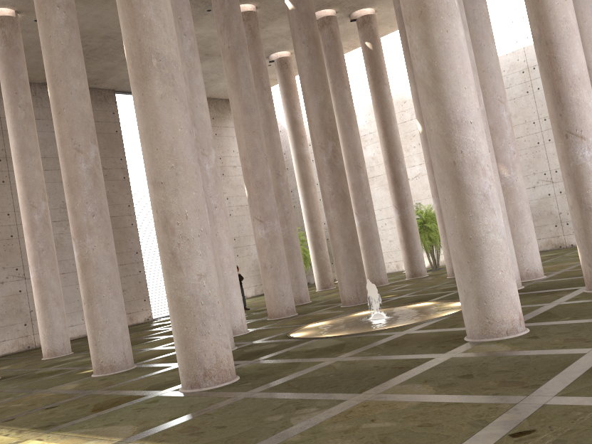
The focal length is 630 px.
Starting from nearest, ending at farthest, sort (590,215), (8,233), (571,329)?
(571,329), (590,215), (8,233)

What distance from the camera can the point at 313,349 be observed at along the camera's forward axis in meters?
10.7

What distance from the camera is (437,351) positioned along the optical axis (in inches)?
335

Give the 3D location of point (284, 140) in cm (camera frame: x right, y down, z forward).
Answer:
(-60, -446, 3446)

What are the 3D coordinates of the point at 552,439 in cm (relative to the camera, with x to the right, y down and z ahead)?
(180, 152, 445)

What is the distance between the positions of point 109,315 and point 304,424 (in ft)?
24.2

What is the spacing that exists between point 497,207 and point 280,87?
787 inches

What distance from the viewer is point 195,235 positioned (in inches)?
353

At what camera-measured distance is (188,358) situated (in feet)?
29.1

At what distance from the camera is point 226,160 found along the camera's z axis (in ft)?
107

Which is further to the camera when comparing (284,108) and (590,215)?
(284,108)

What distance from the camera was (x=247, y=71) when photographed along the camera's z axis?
18.0 metres

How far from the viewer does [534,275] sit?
1538 centimetres

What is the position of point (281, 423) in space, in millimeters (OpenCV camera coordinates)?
(-144, 1984, 6250)

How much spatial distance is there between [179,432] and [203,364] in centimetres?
220

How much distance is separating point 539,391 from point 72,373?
10.6m

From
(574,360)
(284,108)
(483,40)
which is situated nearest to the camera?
(574,360)

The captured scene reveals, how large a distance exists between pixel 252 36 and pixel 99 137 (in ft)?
30.9

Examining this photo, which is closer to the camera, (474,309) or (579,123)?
(474,309)

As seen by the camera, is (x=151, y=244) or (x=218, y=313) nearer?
(x=218, y=313)

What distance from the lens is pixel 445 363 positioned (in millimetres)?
7648

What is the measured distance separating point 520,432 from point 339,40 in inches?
820

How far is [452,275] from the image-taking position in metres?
20.8
